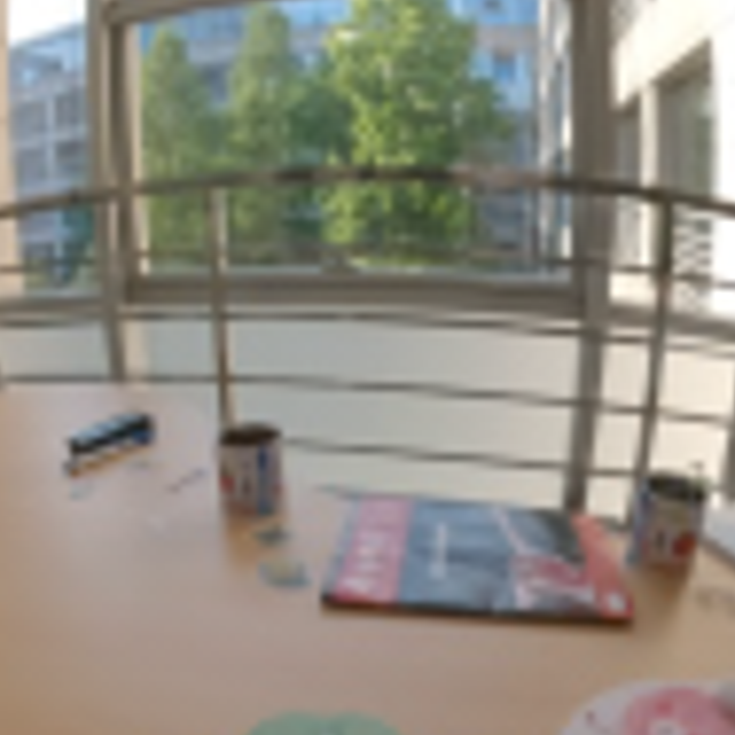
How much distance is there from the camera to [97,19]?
1.97m

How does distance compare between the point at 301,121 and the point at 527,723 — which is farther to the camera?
the point at 301,121

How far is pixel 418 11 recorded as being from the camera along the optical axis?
186.9 cm

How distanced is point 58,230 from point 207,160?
65.0 cm

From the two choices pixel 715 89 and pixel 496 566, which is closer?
pixel 496 566

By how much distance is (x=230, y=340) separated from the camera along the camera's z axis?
2209mm

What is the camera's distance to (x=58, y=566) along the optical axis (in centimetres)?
62.8

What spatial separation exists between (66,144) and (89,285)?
55.5 cm

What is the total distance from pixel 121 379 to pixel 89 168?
0.77 metres

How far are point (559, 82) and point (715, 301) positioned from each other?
78.9 centimetres

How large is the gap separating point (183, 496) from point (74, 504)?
138mm

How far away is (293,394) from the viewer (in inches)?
86.54

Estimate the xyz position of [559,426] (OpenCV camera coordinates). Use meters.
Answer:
(0.584, 0.159, 2.035)

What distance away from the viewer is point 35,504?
0.77 meters

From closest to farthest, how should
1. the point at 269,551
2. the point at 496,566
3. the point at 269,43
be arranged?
the point at 496,566
the point at 269,551
the point at 269,43

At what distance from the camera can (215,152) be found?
2115 mm

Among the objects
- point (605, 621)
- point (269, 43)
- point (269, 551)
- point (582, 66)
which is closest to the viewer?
point (605, 621)

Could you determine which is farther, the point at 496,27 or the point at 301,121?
the point at 301,121

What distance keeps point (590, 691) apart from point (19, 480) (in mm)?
757

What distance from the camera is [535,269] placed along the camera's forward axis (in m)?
2.01

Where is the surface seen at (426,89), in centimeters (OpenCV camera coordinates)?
(18.1, -84.5, 192.7)

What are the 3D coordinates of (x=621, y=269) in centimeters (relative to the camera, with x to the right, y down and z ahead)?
(71.2, -30.6, 184.3)

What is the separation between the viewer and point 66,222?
7.536 ft
